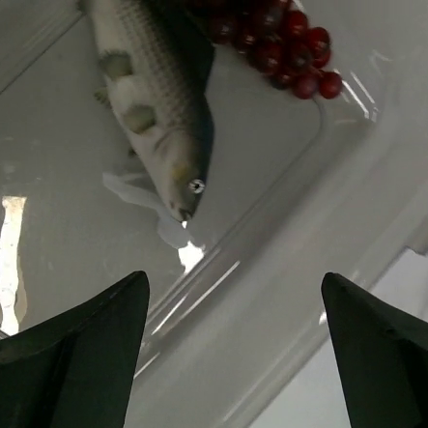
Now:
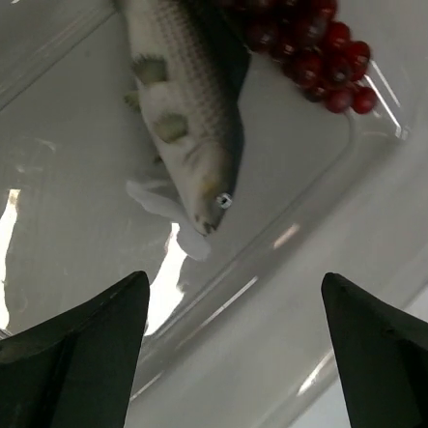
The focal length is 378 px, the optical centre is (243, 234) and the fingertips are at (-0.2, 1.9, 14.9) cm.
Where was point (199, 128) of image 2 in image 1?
[166, 118]
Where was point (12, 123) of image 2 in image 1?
out of view
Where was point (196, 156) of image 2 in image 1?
[165, 145]
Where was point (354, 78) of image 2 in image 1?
[317, 64]
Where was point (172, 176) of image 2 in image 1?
[146, 166]
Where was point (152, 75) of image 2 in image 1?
[117, 70]
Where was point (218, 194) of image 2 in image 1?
[191, 180]
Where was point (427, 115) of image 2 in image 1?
[395, 97]
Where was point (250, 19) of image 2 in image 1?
[210, 13]
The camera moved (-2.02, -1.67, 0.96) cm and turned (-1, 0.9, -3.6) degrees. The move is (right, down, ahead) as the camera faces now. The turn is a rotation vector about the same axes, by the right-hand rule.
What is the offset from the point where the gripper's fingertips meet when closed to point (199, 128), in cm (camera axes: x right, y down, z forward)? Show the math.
In image 1: (166, 118)
Lens distortion: small
With the camera's turn undone = (166, 118) rotated by (1, -0.9, 3.6) degrees = (167, 106)
Parallax in x = 167 − 199 = -32 px
Pixels from centre = 167 − 243 = -76 px
Depth = (focal length × move right − pixels from centre × move ahead) / parallax = (378 × (-2.02) − (-76) × 0.96) / (-32) = (-763.56 − (-72.96)) / (-32) = -690.6 / (-32) = 21.6 cm
Right of the camera = (x − centre x) × depth / focal length = (199 − 243) × 21.6 / 378 = -2.5 cm
Down from the camera = (y − centre y) × depth / focal length = (128 − 234) × 21.6 / 378 = -6.1 cm
From the fingertips = (right, down, depth) − fingertips = (-2.5, -6.1, 21.6) − (-0.2, 1.9, 14.9) = (-2.3, -8.0, 6.7) cm
Would closing now pinch that exact spot? no
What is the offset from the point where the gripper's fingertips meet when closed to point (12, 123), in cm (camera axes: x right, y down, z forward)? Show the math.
In image 1: out of view, so can't triangulate
Depth ≈ 22.3 cm
Right of the camera ≈ -13.8 cm
Down from the camera ≈ -6.7 cm
From the fingertips = (right, down, depth) − fingertips = (-13.8, -6.7, 22.3) − (-0.2, 1.9, 14.9) = (-13.6, -8.6, 7.4) cm
Would closing now pinch that exact spot? no
